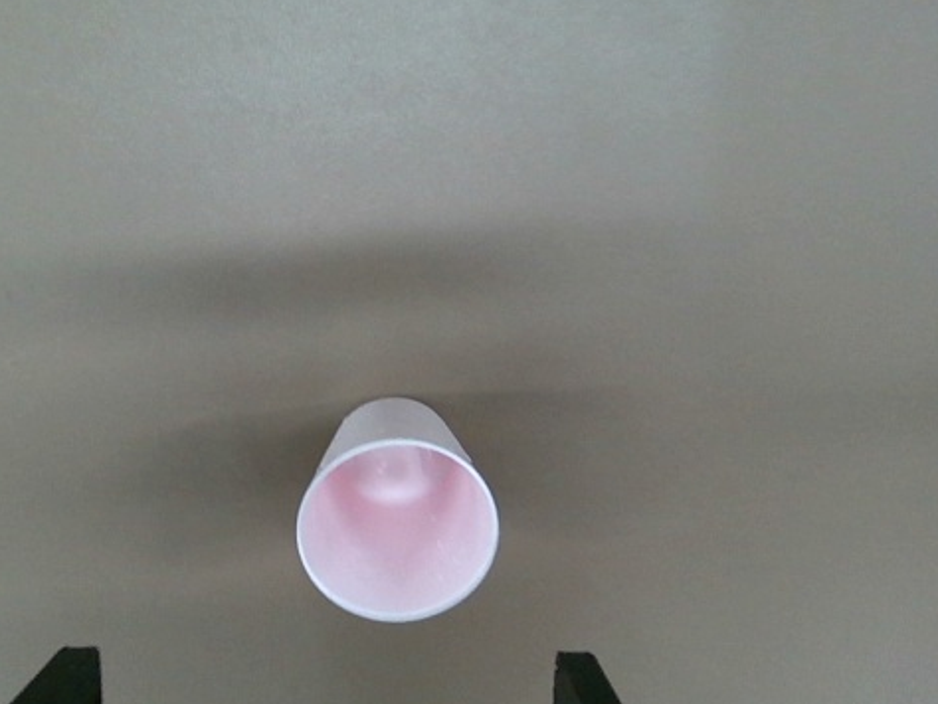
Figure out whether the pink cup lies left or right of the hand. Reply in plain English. The answer is right.
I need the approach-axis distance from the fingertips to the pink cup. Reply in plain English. 7.7 in from the fingertips.
